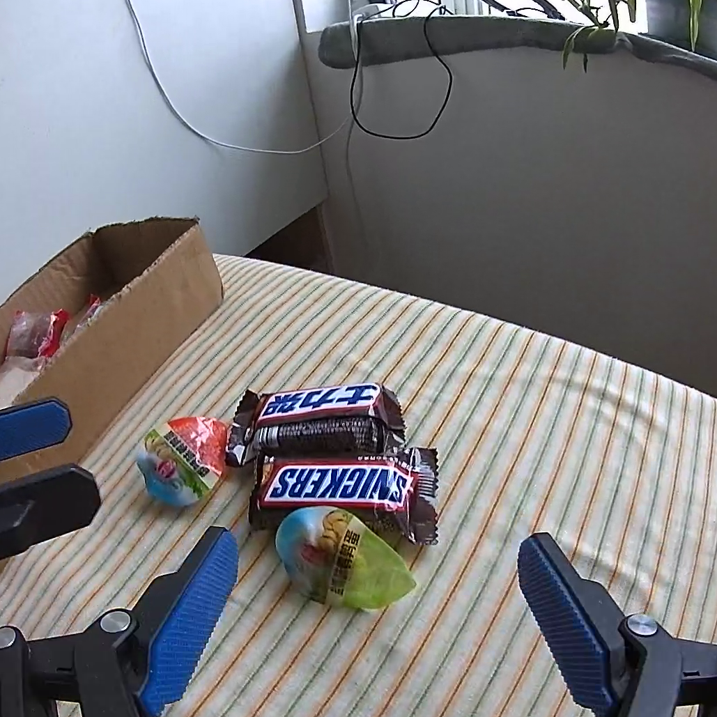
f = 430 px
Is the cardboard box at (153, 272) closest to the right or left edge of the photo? left
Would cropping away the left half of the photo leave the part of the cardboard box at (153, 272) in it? no
